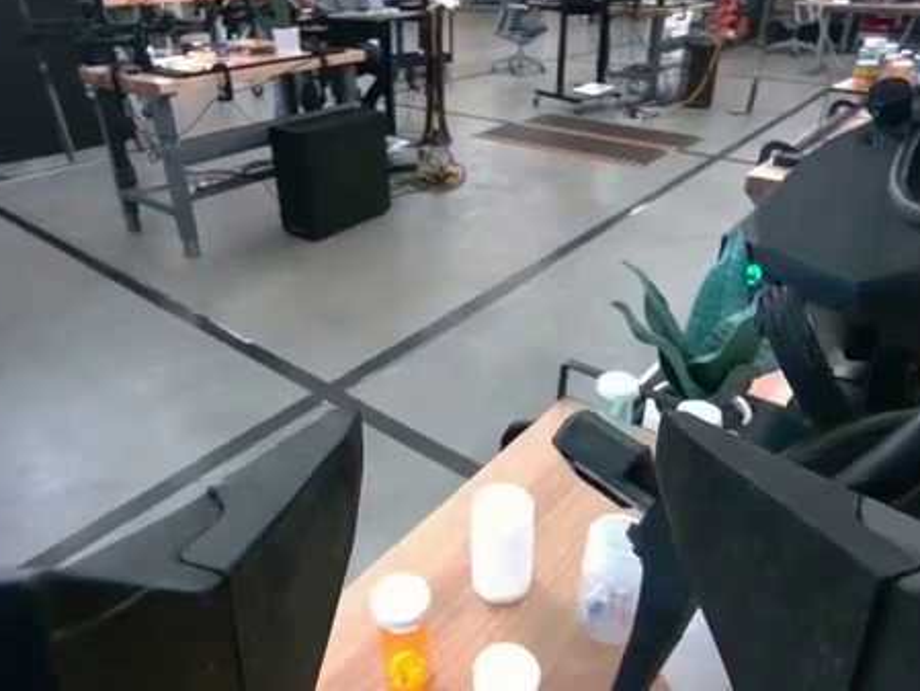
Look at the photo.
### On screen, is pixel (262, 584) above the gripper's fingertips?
No

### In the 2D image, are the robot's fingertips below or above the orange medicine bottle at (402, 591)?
Above

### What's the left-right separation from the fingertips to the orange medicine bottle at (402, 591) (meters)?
Left: 0.038 m

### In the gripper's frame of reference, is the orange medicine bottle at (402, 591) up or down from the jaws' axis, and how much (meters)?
Down: 0.156 m

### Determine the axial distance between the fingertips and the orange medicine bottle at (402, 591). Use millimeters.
141 mm

